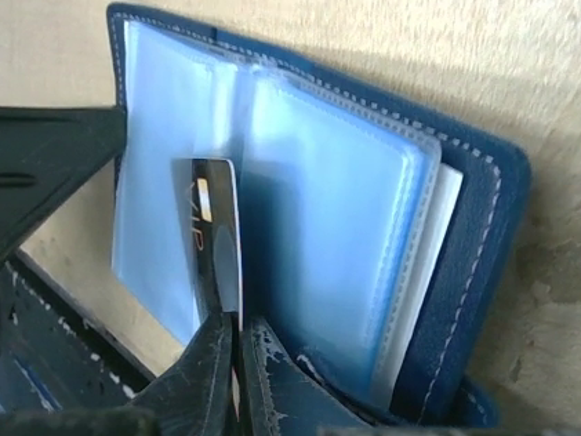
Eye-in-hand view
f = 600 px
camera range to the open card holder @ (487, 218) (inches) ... 4
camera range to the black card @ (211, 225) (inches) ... 6
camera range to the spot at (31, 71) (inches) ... 11
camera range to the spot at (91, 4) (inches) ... 9
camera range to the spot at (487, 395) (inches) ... 5
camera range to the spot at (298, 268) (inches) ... 6
